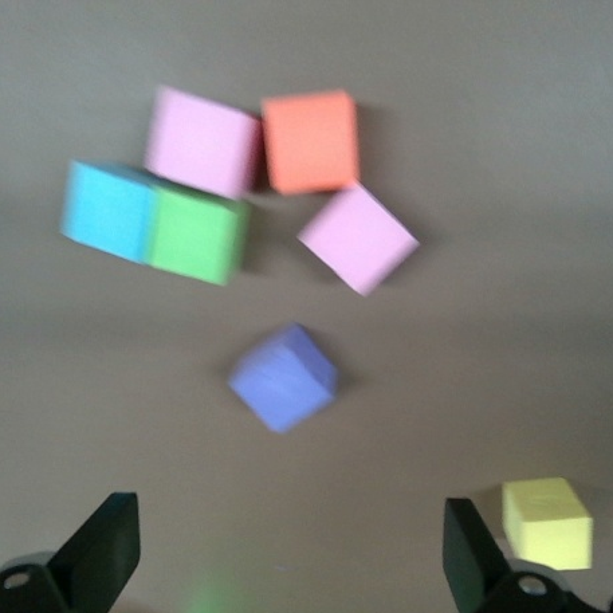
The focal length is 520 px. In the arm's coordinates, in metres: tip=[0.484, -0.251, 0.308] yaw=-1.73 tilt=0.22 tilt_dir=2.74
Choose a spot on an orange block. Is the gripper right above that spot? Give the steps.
Orange block: at (310, 128)
Spot straight below the gripper: (330, 291)
Error right in the picture ≈ -0.009 m
Error up in the picture ≈ 0.133 m
Picture right, in the arm's axes = (cos(yaw), sin(yaw)) = (cos(-1.73), sin(-1.73)) = (-0.159, -0.987)
Picture up, in the arm's axes = (-sin(yaw), cos(yaw)) = (0.987, -0.159)
Move = error right · picture right + error up · picture up = -0.009 · (-0.159, -0.987) + 0.133 · (0.987, -0.159) = (0.133, -0.012) m
Target = tip + move = (0.484, -0.251) + (0.133, -0.012) = (0.617, -0.263) m
Distance to move = √(0.133² + (-0.012)²) = 0.134 m
Lined up (within 0.02 m)? 0.134 ≥ 0.02, so no
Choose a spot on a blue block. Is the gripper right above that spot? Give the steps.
Blue block: at (283, 378)
Spot straight below the gripper: (330, 291)
Error right in the picture ≈ -0.038 m
Error up in the picture ≈ -0.061 m
Picture right, in the arm's axes = (cos(yaw), sin(yaw)) = (cos(-1.73), sin(-1.73)) = (-0.159, -0.987)
Picture up, in the arm's axes = (-sin(yaw), cos(yaw)) = (0.987, -0.159)
Move = error right · picture right + error up · picture up = -0.038 · (-0.159, -0.987) + (-0.061) · (0.987, -0.159) = (-0.054, 0.047) m
Target = tip + move = (0.484, -0.251) + (-0.054, 0.047) = (0.430, -0.204) m
Distance to move = √((-0.054)² + 0.047²) = 0.072 m
Lined up (within 0.02 m)? 0.072 ≥ 0.02, so no
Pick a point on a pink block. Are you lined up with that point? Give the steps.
Pink block: at (354, 234)
Spot straight below the gripper: (330, 291)
Error right in the picture ≈ 0.021 m
Error up in the picture ≈ 0.058 m
Picture right, in the arm's axes = (cos(yaw), sin(yaw)) = (cos(-1.73), sin(-1.73)) = (-0.159, -0.987)
Picture up, in the arm's axes = (-sin(yaw), cos(yaw)) = (0.987, -0.159)
Move = error right · picture right + error up · picture up = 0.021 · (-0.159, -0.987) + 0.058 · (0.987, -0.159) = (0.054, -0.030) m
Target = tip + move = (0.484, -0.251) + (0.054, -0.030) = (0.538, -0.281) m
Distance to move = √(0.054² + (-0.030)²) = 0.062 m
Lined up (within 0.02 m)? 0.062 ≥ 0.02, so no
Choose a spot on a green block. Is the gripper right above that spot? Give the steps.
Green block: at (200, 227)
Spot straight below the gripper: (330, 291)
Error right in the picture ≈ -0.096 m
Error up in the picture ≈ 0.066 m
Picture right, in the arm's axes = (cos(yaw), sin(yaw)) = (cos(-1.73), sin(-1.73)) = (-0.159, -0.987)
Picture up, in the arm's axes = (-sin(yaw), cos(yaw)) = (0.987, -0.159)
Move = error right · picture right + error up · picture up = -0.096 · (-0.159, -0.987) + 0.066 · (0.987, -0.159) = (0.080, 0.084) m
Target = tip + move = (0.484, -0.251) + (0.080, 0.084) = (0.564, -0.167) m
Distance to move = √(0.080² + 0.084²) = 0.116 m
Lined up (within 0.02 m)? 0.116 ≥ 0.02, so no
